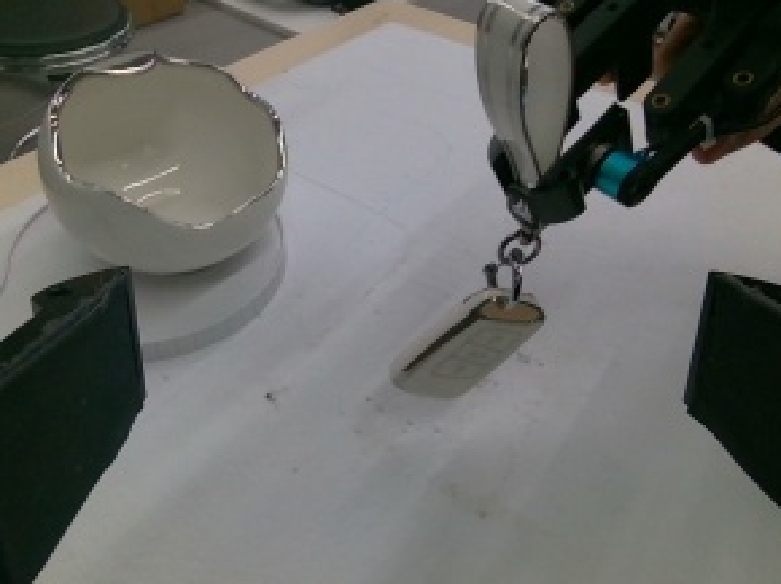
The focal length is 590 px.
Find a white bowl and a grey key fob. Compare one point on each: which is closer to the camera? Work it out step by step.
White bowl: at (162, 157), depth ~ 37.6 cm
Grey key fob: at (491, 321), depth ~ 24.3 cm
Compare the depths: 24.3 < 37.6
Closer to the camera: grey key fob
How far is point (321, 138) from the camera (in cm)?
50.0
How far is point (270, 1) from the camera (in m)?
2.42
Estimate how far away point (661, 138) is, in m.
0.18
